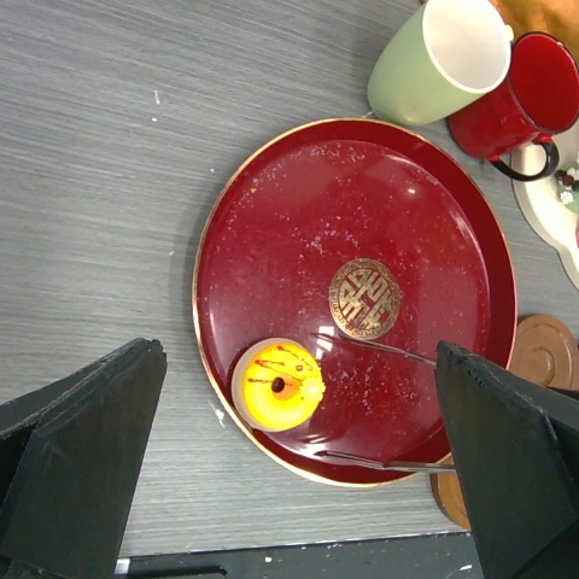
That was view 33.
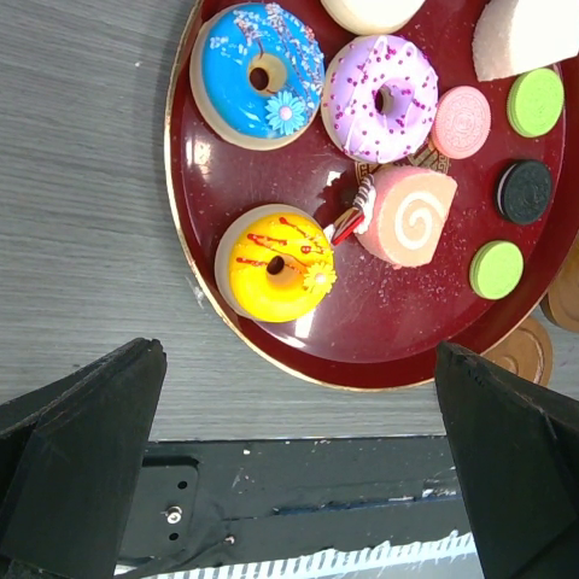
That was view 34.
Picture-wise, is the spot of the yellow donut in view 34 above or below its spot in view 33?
above
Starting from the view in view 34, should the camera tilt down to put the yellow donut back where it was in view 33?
no
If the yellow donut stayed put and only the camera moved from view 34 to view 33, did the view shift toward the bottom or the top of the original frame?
the top
